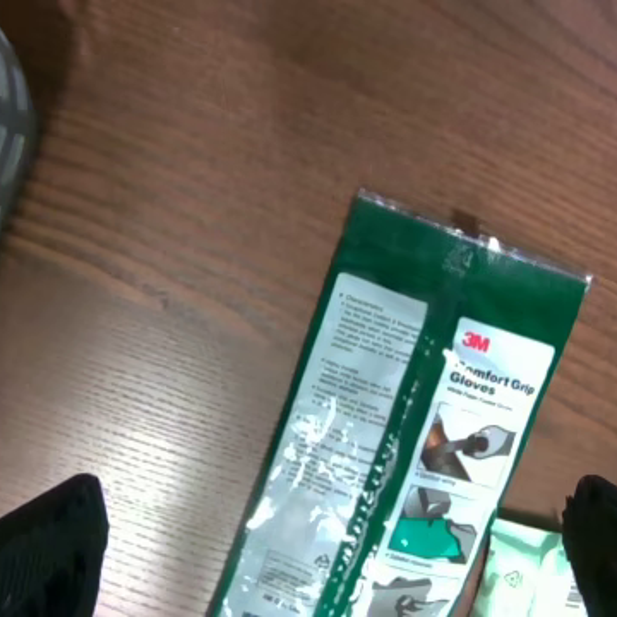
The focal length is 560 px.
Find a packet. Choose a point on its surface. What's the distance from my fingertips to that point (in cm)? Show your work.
Where the fingertips would meet: at (330, 506), depth ≈ 9.5 cm
Packet: at (439, 331), depth ≈ 29.8 cm
Forward = object depth - fingertip depth = 29.8 - 9.5 = 20.3 cm
Right of the fingertips ≈ 5.6 cm
Down from the fingertips ≈ -2.2 cm
Straight-line distance = √(forward² + right² + down²) = √(20.3² + 5.6² + (-2.2)²) = 21.2 cm
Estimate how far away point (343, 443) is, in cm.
29.9
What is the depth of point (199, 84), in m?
0.277
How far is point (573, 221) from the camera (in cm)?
31.3
